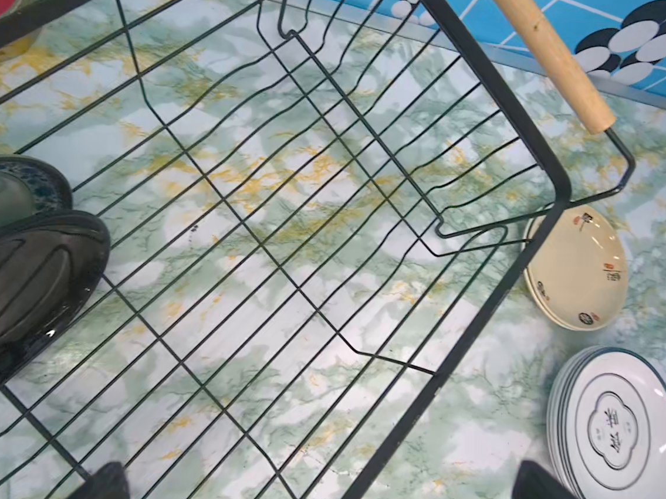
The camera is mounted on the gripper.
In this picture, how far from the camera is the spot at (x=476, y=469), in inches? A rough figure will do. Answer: The camera is 17 in from the spot at (x=476, y=469).
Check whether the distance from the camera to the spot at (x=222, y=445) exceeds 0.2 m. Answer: Yes.
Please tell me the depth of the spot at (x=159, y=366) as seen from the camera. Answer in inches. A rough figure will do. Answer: About 13 in from the camera.
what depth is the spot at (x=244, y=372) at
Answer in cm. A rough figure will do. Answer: I'd say 36 cm.
